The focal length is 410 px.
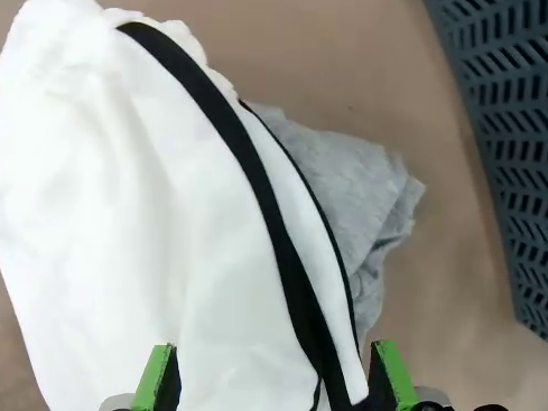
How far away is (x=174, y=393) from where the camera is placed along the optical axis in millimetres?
117

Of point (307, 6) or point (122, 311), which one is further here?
point (307, 6)

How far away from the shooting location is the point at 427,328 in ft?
0.827

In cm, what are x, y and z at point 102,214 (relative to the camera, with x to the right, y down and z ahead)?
(-7.0, 0.3, 15.4)

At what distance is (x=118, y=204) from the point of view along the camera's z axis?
0.505ft

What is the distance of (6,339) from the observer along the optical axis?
0.205 meters

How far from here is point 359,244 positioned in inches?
7.37

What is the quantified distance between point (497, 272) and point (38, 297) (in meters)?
0.289

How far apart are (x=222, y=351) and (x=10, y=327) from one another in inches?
5.81

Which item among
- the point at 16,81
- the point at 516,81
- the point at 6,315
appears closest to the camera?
the point at 16,81

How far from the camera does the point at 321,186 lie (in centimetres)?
17.8

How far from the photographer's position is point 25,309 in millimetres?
174

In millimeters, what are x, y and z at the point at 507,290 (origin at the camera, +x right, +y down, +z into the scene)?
(174, 61, 262)

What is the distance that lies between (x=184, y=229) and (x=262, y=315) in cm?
4.8

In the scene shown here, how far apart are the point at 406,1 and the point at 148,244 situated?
8.18 inches

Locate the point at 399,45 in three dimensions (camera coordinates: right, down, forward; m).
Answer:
(0.076, -0.098, 0.226)

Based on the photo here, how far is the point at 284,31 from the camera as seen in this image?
0.701ft

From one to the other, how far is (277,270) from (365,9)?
164 millimetres

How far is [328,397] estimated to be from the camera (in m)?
0.183

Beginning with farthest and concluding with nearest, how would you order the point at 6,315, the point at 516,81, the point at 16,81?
1. the point at 6,315
2. the point at 516,81
3. the point at 16,81

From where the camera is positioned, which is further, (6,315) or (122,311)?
(6,315)

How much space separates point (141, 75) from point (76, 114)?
1.19 inches

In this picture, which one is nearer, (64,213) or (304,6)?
(64,213)
